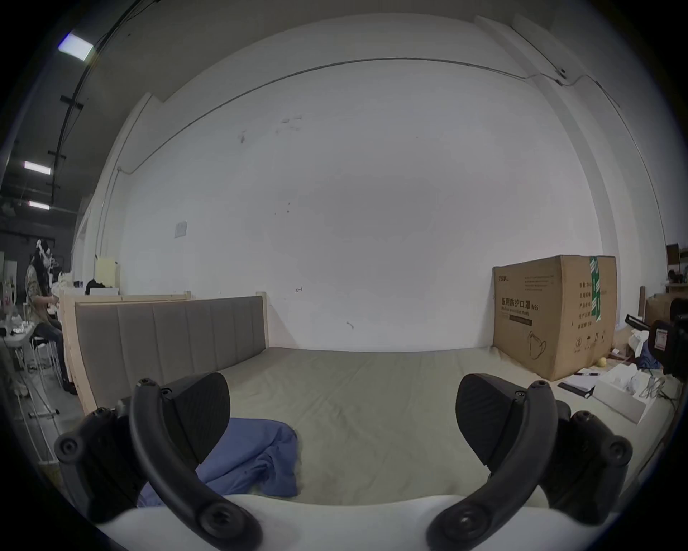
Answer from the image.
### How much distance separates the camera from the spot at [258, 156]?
1454 mm.

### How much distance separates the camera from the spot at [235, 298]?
1034 mm.

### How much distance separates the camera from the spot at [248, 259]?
1406 mm.

